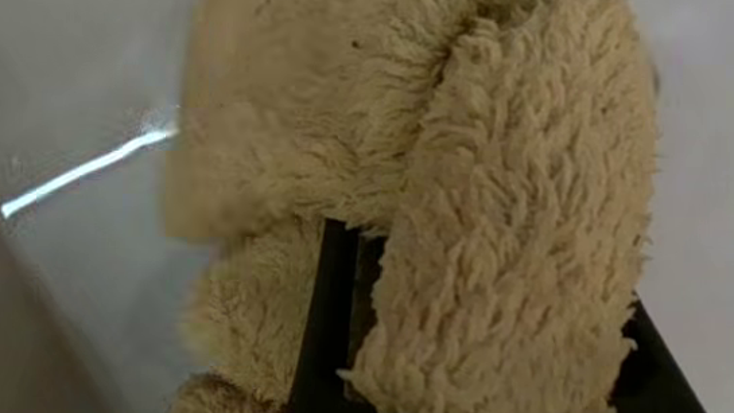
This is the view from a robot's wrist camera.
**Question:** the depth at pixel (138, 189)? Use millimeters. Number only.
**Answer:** 219

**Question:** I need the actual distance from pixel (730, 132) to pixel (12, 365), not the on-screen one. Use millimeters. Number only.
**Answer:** 189

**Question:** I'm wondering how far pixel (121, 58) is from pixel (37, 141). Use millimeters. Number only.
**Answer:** 29

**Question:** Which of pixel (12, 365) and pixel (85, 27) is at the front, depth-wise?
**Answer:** pixel (12, 365)

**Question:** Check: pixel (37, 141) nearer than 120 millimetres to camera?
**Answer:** no

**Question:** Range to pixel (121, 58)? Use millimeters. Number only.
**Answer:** 218

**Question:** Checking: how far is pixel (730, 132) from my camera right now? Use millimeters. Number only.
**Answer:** 234

